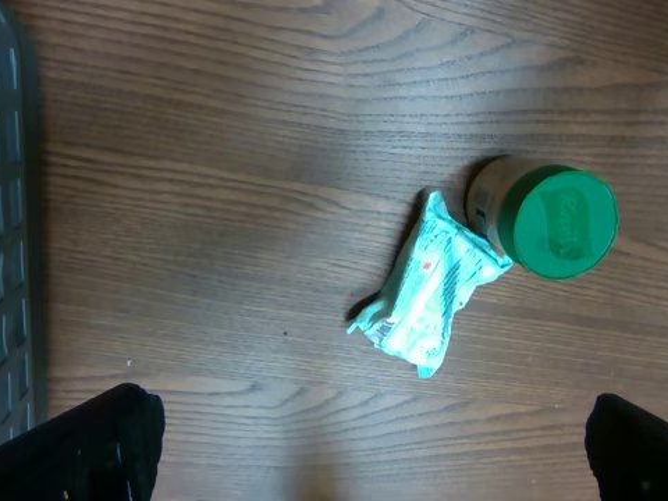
### Going 9 cm along the direction the fingers point: short of the green-lidded can still? True or false?
True

### Should the hand be moved left or right to match up with the green-lidded can?
Right

